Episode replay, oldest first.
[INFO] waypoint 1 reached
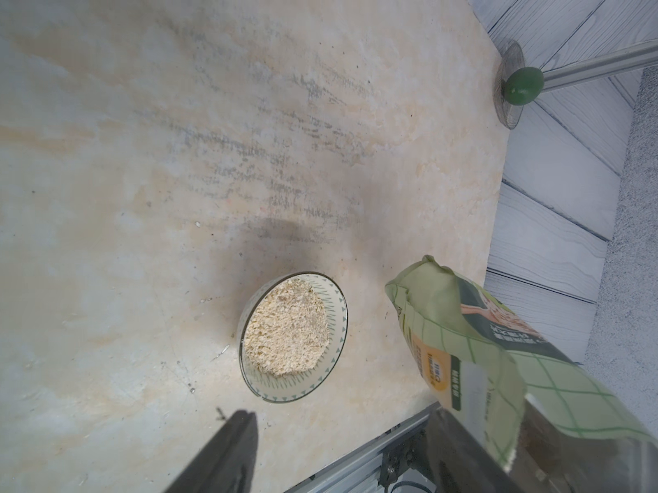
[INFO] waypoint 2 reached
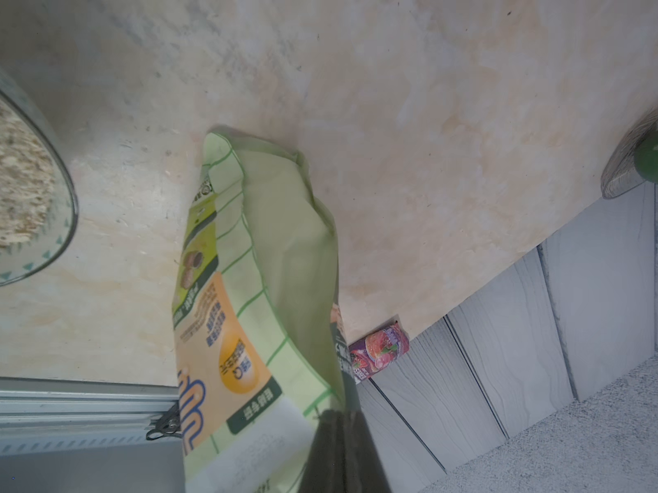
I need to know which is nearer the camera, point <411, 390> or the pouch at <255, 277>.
The pouch at <255, 277>
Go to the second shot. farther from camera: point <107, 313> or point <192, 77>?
Point <107, 313>
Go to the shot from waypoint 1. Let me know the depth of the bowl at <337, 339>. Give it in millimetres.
Approximately 290 mm
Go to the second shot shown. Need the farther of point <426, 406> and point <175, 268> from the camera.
Point <426, 406>
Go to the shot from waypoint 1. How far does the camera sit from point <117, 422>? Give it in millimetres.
Approximately 216 mm
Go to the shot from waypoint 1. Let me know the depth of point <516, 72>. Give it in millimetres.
Approximately 579 mm
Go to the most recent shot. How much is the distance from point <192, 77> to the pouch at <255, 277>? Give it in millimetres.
Approximately 123 mm
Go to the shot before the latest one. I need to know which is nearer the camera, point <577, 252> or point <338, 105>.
Point <338, 105>
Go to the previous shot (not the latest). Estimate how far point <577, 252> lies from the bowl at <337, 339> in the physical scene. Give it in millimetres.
Approximately 644 mm
